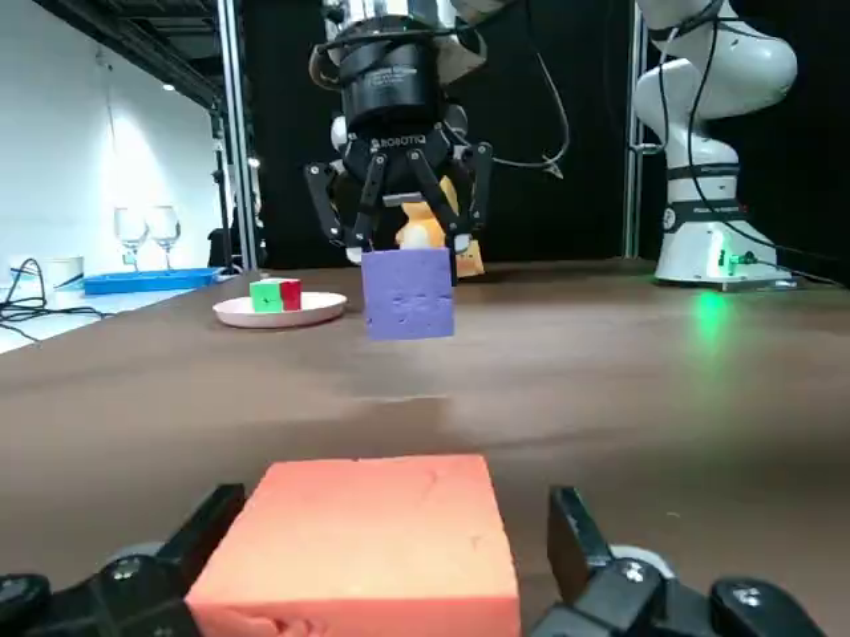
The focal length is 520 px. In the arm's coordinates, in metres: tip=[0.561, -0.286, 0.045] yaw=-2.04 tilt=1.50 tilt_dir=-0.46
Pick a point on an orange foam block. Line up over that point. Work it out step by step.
Orange foam block: at (340, 547)
Going straight down, the gripper lands at: (400, 492)
Offset right in the picture ≈ -0.009 m
Offset up in the picture ≈ -0.044 m
Picture right, in the arm's axes = (cos(yaw), sin(yaw)) = (cos(-2.04), sin(-2.04)) = (-0.452, -0.892)
Picture up, in the arm's axes = (-sin(yaw), cos(yaw)) = (0.892, -0.452)
Move = offset right × picture right + offset up × picture up = -0.009 × (-0.452, -0.892) + (-0.044) × (0.892, -0.452) = (-0.035, 0.028) m
Goal = tip + move = (0.561, -0.286) + (-0.035, 0.028) = (0.526, -0.258) m
Distance to move = √((-0.035)² + 0.028²) = 0.045 m
Lined up before the move (within 0.02 m)? 0.045 ≥ 0.02, so no
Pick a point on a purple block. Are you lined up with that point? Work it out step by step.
Purple block: at (408, 292)
Going straight down, the gripper lands at: (400, 492)
Offset right in the picture ≈ -0.005 m
Offset up in the picture ≈ 0.173 m
Picture right, in the arm's axes = (cos(yaw), sin(yaw)) = (cos(-2.04), sin(-2.04)) = (-0.452, -0.892)
Picture up, in the arm's axes = (-sin(yaw), cos(yaw)) = (0.892, -0.452)
Move = offset right × picture right + offset up × picture up = -0.005 × (-0.452, -0.892) + 0.173 × (0.892, -0.452) = (0.157, -0.074) m
Goal = tip + move = (0.561, -0.286) + (0.157, -0.074) = (0.718, -0.360) m
Distance to move = √(0.157² + (-0.074)²) = 0.174 m
Lined up (within 0.02 m)? 0.174 ≥ 0.02, so no
